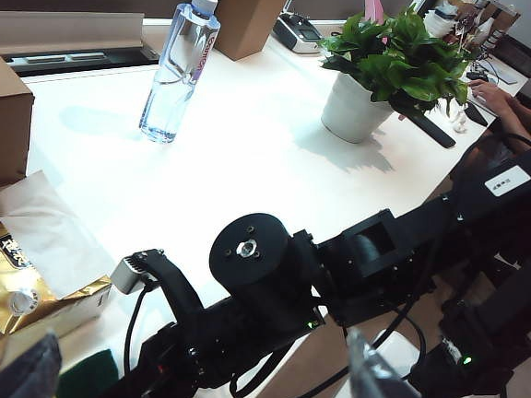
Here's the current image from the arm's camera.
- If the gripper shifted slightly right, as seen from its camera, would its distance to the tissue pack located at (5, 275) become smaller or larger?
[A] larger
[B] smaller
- A
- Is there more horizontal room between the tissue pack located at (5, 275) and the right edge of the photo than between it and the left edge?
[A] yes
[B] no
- A
